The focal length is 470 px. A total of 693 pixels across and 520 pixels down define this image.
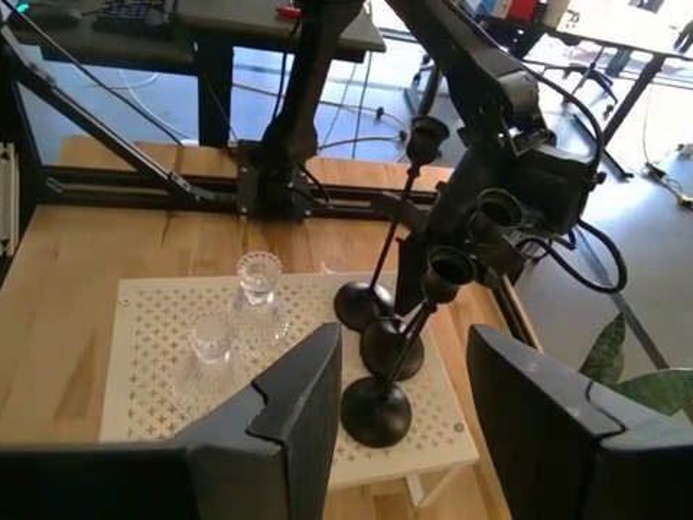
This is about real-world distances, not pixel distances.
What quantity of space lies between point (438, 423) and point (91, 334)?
0.446m

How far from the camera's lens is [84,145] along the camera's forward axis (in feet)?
2.763

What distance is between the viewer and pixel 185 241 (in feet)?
2.434

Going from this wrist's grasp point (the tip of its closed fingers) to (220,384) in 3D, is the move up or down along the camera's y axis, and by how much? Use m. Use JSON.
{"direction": "down", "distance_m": 0.082}

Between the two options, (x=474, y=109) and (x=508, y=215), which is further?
(x=474, y=109)

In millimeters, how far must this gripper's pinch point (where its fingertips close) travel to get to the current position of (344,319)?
391

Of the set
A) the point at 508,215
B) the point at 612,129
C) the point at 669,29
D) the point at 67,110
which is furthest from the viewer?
the point at 612,129

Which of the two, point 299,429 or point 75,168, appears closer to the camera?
point 299,429

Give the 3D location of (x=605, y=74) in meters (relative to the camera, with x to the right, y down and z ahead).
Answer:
(2.325, -1.664, 4.061)

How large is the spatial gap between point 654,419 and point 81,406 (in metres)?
0.607

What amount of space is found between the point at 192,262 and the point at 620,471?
715 millimetres

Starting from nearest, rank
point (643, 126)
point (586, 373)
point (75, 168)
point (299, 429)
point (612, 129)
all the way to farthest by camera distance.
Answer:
point (299, 429)
point (586, 373)
point (75, 168)
point (612, 129)
point (643, 126)

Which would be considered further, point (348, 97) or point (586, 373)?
point (348, 97)

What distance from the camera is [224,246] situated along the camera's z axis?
2.465 ft

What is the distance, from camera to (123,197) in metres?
0.766

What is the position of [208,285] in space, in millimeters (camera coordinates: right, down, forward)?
(-145, 27, 500)

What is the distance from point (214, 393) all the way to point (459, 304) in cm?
48.6

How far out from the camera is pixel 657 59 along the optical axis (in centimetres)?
280.3

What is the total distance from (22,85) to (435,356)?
645 millimetres

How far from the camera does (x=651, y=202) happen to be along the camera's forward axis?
289.1 centimetres

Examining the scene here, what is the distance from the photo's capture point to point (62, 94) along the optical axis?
628 millimetres

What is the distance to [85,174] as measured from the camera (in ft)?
2.559

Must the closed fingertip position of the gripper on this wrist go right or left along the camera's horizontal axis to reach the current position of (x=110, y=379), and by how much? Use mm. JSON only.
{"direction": "left", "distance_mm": 219}

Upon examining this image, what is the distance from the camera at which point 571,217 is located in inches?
16.81

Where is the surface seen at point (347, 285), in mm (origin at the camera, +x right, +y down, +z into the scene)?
(2, 28, 522)

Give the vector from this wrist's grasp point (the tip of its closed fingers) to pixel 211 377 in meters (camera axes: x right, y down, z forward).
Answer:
(-0.122, 0.075, 0.267)

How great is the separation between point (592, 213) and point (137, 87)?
2575mm
